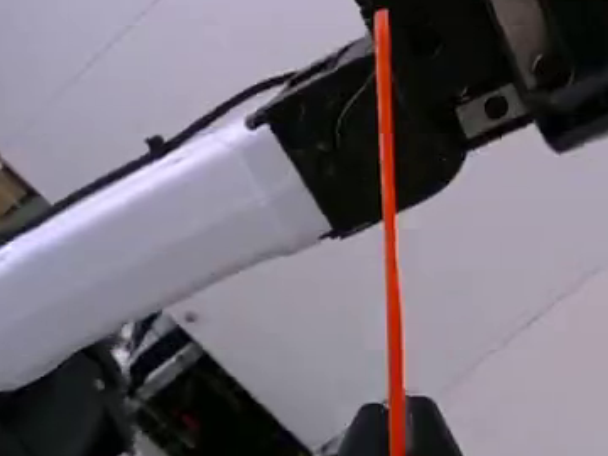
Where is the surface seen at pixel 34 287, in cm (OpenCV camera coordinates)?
(-11.0, 2.4, 29.1)

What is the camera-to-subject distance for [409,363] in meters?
0.881

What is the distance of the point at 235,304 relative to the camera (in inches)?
34.48

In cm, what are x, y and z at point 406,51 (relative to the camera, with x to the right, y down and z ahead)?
(2.5, -4.3, 15.6)

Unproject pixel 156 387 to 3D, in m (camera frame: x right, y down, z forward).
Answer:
(-0.391, 0.429, 1.877)

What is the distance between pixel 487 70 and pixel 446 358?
2.506 ft

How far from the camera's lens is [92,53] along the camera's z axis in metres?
0.785

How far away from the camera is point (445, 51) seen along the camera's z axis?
0.154 m

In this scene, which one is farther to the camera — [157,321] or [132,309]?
[157,321]

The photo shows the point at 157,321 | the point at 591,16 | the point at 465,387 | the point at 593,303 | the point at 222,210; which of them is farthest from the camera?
the point at 157,321

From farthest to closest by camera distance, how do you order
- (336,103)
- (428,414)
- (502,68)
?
(336,103)
(502,68)
(428,414)

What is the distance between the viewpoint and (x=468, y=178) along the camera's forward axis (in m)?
0.793

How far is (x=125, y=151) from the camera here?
2.691 feet

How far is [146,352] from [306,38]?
52.67 inches

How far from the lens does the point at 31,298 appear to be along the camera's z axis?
0.292 metres

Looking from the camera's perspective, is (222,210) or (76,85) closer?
(222,210)

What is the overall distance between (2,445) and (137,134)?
54.6cm

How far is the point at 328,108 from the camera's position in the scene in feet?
0.742

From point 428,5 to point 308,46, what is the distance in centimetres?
63.0

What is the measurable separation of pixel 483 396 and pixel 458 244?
0.621 ft

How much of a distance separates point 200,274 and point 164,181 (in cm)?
3.9

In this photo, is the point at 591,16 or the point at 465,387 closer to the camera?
the point at 591,16

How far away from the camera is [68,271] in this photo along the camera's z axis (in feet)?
0.934
